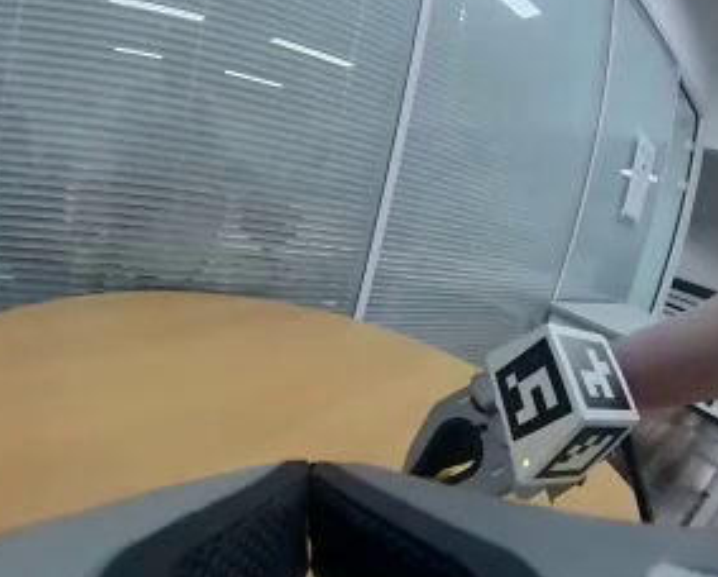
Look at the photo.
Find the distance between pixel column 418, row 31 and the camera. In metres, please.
0.92 m
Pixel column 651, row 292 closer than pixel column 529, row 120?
Nope
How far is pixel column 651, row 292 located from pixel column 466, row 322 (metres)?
2.28 m
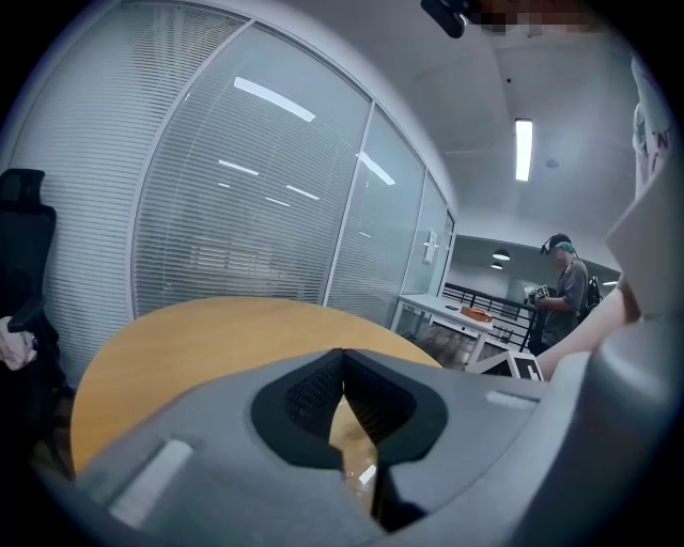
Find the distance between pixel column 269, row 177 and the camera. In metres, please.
0.72 m
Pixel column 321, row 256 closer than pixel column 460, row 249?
Yep
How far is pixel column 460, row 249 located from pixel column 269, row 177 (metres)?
4.29 m
